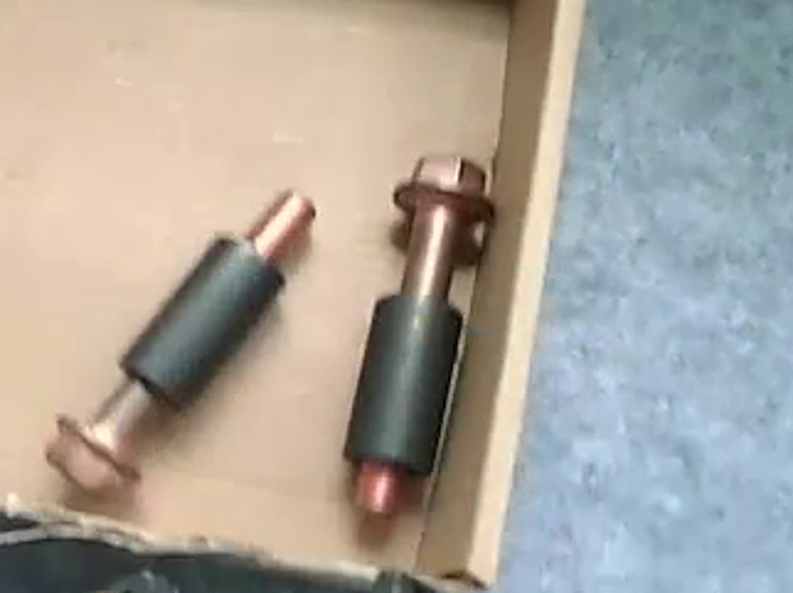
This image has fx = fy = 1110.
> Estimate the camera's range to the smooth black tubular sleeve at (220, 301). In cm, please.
The depth is 21.4 centimeters.
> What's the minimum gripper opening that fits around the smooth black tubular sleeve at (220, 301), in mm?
Best guess: 16 millimeters.
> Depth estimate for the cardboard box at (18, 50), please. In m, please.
Looks like 0.249 meters.
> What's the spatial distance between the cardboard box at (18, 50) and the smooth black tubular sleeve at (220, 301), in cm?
~8.3 centimeters
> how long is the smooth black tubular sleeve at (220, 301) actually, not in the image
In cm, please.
Around 3.4 centimeters long.
